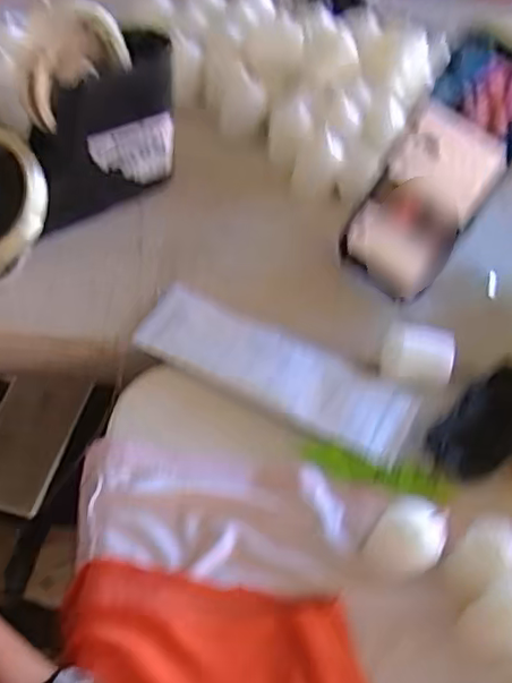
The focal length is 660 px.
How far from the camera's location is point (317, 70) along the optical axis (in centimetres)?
68.8

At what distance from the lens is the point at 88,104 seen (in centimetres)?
57.8

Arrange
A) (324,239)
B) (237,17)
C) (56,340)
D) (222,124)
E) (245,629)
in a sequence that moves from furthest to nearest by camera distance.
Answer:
(237,17) > (222,124) > (324,239) > (56,340) > (245,629)

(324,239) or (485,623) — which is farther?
(324,239)

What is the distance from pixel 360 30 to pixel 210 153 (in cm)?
21.0

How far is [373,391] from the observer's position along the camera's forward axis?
0.495 meters

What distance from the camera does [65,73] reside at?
507 millimetres

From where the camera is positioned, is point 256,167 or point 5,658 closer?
point 5,658

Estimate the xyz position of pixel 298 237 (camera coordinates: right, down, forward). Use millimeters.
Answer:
(33, -81, 606)

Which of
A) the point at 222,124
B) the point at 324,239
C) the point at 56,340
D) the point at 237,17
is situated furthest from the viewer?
the point at 237,17

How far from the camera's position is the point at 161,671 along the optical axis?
338 mm

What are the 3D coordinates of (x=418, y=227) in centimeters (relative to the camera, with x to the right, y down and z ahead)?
(11.7, -7.7, 54.3)

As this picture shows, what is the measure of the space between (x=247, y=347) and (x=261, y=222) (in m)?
0.160

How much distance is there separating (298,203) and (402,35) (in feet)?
0.635

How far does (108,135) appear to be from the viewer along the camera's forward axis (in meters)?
0.524

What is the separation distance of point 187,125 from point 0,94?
6.42 inches

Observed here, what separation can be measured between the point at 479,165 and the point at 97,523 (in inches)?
13.84

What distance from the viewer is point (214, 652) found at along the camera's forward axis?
35.0 cm

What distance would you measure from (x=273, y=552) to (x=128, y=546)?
0.091 metres

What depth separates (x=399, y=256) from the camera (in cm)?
56.0

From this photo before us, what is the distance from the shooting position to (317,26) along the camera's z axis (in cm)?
72.8

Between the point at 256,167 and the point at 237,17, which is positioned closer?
the point at 256,167

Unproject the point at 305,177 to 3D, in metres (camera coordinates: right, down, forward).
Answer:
(0.039, -0.134, 0.639)
